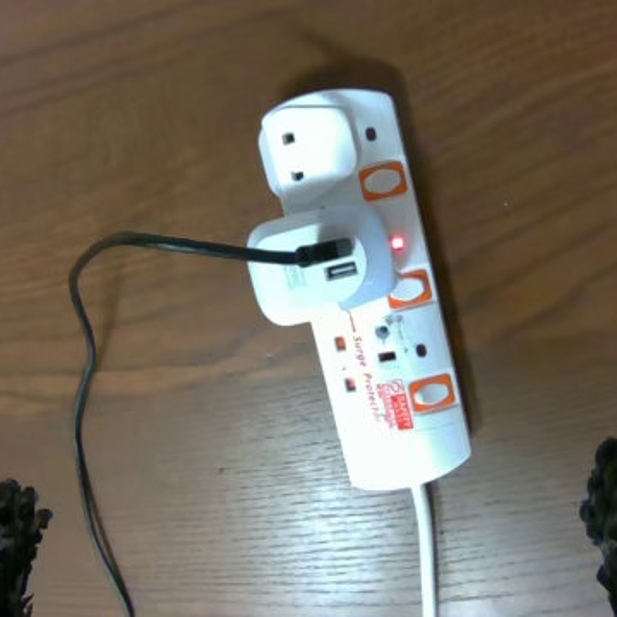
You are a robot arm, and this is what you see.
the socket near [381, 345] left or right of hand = Right
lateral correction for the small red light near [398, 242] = Right
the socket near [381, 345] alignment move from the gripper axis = 4.5cm right, 6.4cm down
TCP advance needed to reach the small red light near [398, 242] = 18.9cm
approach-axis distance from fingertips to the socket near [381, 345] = 17.7cm
